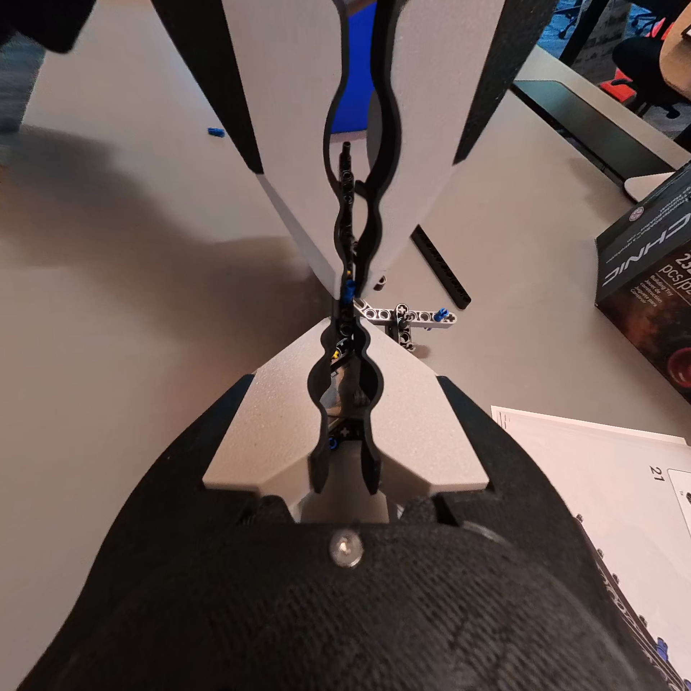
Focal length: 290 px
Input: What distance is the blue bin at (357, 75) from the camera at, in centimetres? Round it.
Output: 27 cm
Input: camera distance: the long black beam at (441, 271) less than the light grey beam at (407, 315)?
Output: no
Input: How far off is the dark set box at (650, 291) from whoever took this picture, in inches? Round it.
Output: 8 in
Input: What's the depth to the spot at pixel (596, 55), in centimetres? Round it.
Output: 182 cm
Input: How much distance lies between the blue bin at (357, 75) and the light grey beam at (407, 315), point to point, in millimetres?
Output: 260 mm
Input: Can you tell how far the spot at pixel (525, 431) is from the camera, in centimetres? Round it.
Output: 17 cm
